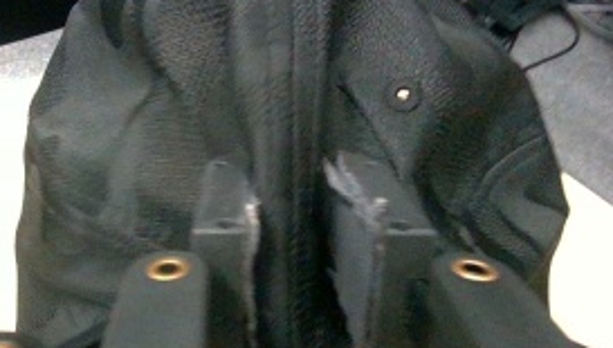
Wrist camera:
Depth to point column 533, row 34, please. Use inches. No need to be exact. Spell it out. -> Sixty-six inches.
What's the camera's distance to point column 409, row 279 in inches? No need to be exact. Spell it out. -> Three inches.
Depth of point column 337, row 113 from the viewer in inches? No need to be exact. Spell it out. -> Four inches.
Which has the lower depth value, point column 396, row 326 or point column 593, row 313? -> Point column 396, row 326.
